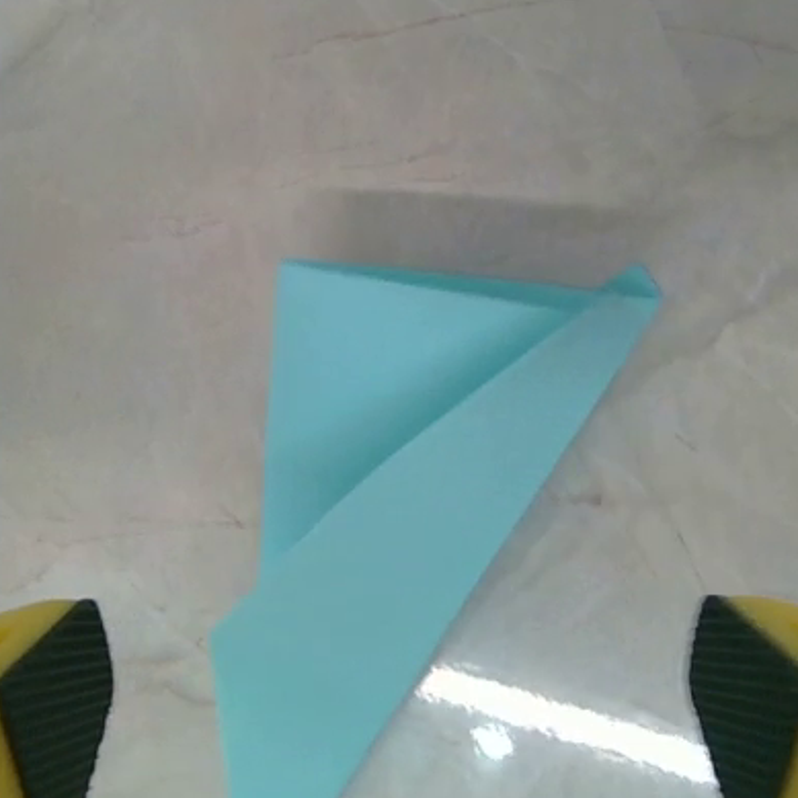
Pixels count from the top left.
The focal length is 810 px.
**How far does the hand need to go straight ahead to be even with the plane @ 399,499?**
roughly 82 millimeters

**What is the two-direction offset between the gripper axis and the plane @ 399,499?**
1 millimeter to the right / 44 millimeters down

